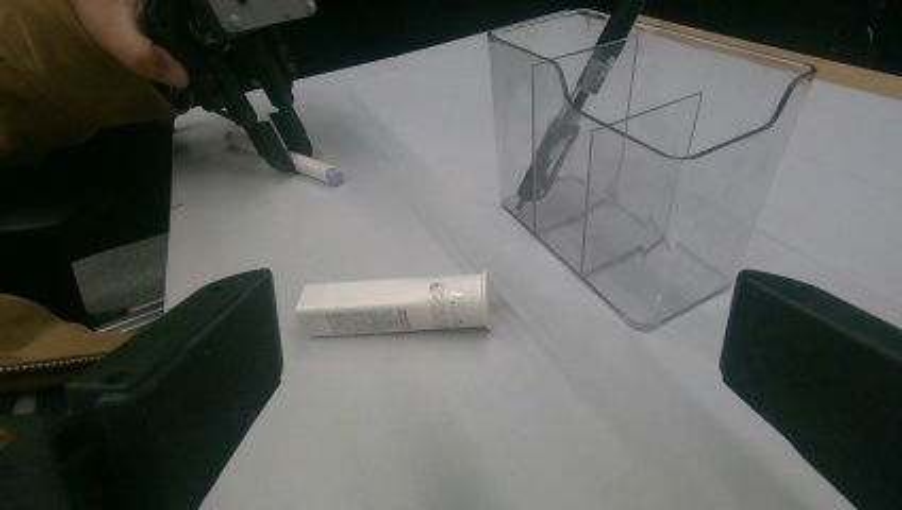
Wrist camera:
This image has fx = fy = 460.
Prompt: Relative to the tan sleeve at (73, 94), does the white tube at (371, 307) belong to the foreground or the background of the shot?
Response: The foreground.

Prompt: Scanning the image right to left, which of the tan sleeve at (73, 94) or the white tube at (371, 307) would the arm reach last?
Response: The tan sleeve.

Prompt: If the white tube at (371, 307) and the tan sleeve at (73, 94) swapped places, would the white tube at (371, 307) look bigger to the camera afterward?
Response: No.

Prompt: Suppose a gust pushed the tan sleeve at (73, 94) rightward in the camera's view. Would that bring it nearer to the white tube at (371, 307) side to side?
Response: Yes.

